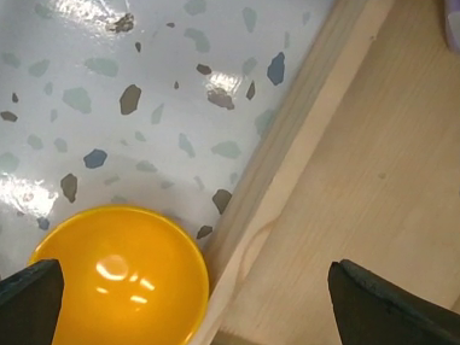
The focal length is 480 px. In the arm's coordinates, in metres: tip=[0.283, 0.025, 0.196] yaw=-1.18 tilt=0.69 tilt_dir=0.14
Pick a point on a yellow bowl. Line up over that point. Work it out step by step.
Yellow bowl: pixel (122, 288)
Going straight down, the gripper lands at: (143, 180)
Error right in the image ≈ -0.018 m
Error up in the image ≈ -0.069 m
Image right, in the arm's axes = (cos(yaw), sin(yaw)) = (cos(-1.18), sin(-1.18)) = (0.381, -0.925)
Image up, in the arm's axes = (-sin(yaw), cos(yaw)) = (0.925, 0.381)
Move = error right × image right + error up × image up = -0.018 × (0.381, -0.925) + (-0.069) × (0.925, 0.381) = (-0.071, -0.010) m
Target = tip + move = (0.283, 0.025) + (-0.071, -0.010) = (0.212, 0.015) m
Length of the move = √((-0.071)² + (-0.010)²) = 0.072 m
Lined up before moving (within 0.02 m)? 0.072 ≥ 0.02, so no
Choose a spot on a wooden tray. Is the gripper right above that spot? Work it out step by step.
Wooden tray: pixel (382, 180)
Going straight down, the gripper lands at: (143, 180)
Error right in the image ≈ 0.179 m
Error up in the image ≈ -0.004 m
Image right, in the arm's axes = (cos(yaw), sin(yaw)) = (cos(-1.18), sin(-1.18)) = (0.381, -0.925)
Image up, in the arm's axes = (-sin(yaw), cos(yaw)) = (0.925, 0.381)
Move = error right × image right + error up × image up = 0.179 × (0.381, -0.925) + (-0.004) × (0.925, 0.381) = (0.064, -0.167) m
Target = tip + move = (0.283, 0.025) + (0.064, -0.167) = (0.347, -0.142) m
Length of the move = √(0.064² + (-0.167)²) = 0.179 m
Lined up (within 0.02 m)? 0.179 ≥ 0.02, so no
